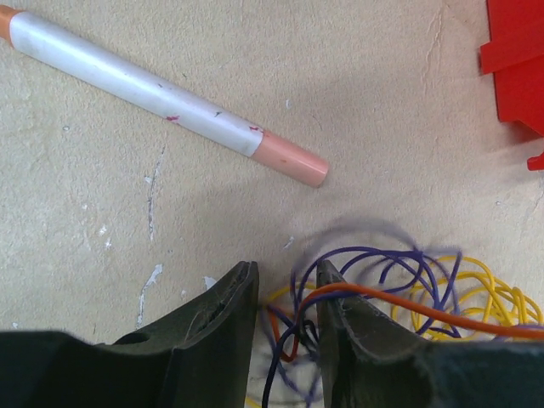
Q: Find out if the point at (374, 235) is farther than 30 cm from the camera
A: No.
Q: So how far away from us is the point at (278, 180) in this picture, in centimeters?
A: Depth: 15.6 cm.
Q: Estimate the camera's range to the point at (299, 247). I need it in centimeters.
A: It's 15.9 cm away.
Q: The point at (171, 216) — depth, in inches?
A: That's 5.8 in.
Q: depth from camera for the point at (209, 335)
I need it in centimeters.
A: About 7.5 cm.
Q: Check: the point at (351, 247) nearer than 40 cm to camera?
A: Yes.
